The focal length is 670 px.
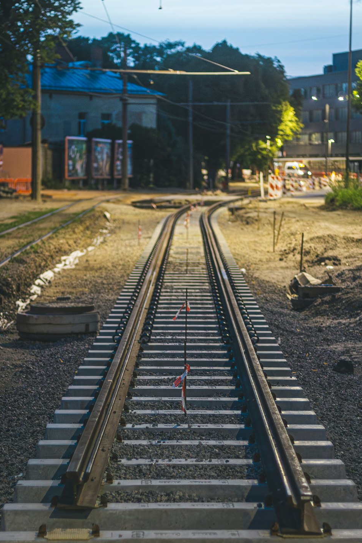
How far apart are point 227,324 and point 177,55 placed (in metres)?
67.8

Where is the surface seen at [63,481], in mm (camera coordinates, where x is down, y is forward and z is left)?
(1593, 5053, 890)

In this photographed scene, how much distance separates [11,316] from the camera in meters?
12.8

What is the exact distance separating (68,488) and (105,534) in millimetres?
505

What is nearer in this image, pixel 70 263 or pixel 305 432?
pixel 305 432

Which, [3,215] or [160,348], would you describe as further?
[3,215]

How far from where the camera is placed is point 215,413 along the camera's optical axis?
6.78 meters

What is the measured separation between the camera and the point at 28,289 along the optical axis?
14721 millimetres

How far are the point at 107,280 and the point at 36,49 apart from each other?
685 inches

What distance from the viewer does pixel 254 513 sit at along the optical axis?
476 cm

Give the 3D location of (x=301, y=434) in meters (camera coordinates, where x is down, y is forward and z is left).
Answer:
(1.51, 6.16, -1.12)

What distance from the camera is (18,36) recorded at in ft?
93.3

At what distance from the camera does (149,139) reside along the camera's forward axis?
57761mm

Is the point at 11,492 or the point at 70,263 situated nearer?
the point at 11,492

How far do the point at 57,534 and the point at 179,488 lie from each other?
42.1 inches

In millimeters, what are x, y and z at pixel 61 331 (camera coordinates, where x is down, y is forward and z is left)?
(959, 10637, 1908)

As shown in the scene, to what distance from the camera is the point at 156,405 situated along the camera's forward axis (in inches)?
278

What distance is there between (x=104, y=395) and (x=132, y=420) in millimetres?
445

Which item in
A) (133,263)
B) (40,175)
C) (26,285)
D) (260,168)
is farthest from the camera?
(260,168)

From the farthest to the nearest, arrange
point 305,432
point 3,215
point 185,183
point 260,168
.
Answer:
point 260,168, point 185,183, point 3,215, point 305,432

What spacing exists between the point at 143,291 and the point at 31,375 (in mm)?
4575

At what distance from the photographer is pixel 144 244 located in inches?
851

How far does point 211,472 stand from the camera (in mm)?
5459
